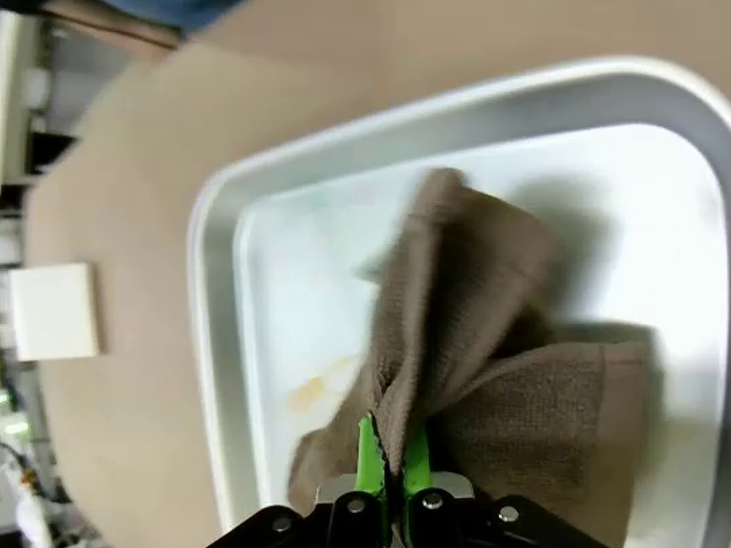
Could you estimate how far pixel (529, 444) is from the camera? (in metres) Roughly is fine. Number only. 0.13
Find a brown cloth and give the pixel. (483, 359)
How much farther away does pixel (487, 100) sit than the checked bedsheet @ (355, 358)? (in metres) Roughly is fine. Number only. not in view
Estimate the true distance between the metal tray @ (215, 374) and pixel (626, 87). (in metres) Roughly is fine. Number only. 0.27
